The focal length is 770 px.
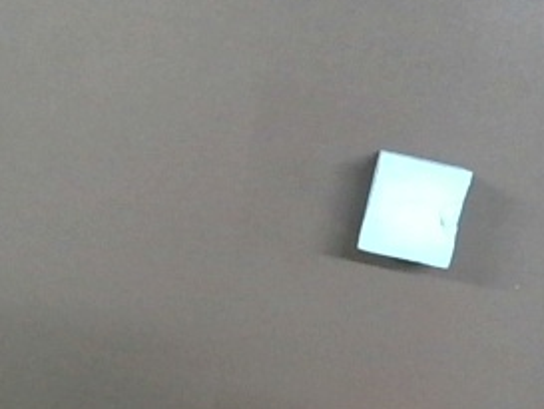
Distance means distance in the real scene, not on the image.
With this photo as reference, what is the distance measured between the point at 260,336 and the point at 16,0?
0.295 meters

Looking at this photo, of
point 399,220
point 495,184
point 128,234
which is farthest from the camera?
point 128,234

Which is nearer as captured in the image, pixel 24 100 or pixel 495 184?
pixel 495 184

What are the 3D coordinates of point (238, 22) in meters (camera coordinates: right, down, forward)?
(-0.023, -0.123, 0.543)

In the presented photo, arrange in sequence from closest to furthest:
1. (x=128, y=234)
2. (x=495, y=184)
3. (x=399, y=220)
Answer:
(x=399, y=220), (x=495, y=184), (x=128, y=234)

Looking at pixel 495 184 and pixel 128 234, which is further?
pixel 128 234

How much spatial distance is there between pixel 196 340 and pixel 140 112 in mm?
169

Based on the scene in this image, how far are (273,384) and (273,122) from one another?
189mm

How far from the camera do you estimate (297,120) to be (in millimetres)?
543

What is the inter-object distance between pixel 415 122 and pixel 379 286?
116 millimetres

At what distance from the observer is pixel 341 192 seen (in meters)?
0.543

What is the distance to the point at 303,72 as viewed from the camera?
0.540 m

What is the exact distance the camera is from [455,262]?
21.12 inches

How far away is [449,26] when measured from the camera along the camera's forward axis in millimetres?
526

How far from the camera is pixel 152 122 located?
0.556 m

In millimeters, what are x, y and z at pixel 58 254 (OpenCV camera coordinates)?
(-158, 38, 572)

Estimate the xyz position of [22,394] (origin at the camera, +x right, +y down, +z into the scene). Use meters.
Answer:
(-0.192, 0.146, 0.585)

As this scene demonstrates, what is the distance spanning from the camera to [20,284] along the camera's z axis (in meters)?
0.578

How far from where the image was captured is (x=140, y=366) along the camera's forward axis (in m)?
0.571

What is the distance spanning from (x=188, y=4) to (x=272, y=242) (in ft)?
0.571

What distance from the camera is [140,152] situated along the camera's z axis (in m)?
0.558

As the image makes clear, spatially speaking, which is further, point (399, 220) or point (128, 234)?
point (128, 234)

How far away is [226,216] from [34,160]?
5.78 inches
